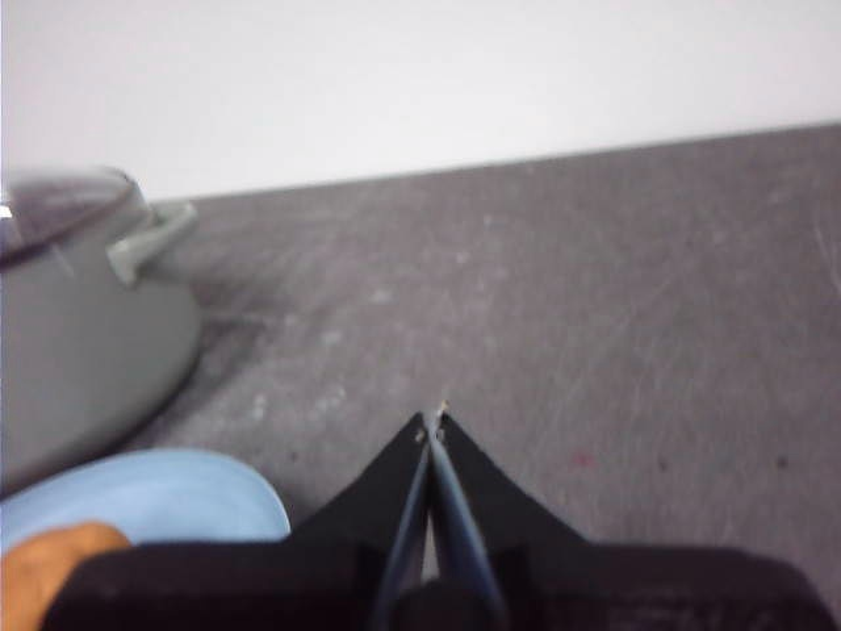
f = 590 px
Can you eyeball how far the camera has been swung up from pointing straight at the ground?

60 deg

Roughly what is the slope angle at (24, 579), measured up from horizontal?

9 deg

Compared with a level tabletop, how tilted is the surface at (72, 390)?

89 deg

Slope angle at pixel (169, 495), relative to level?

25 deg

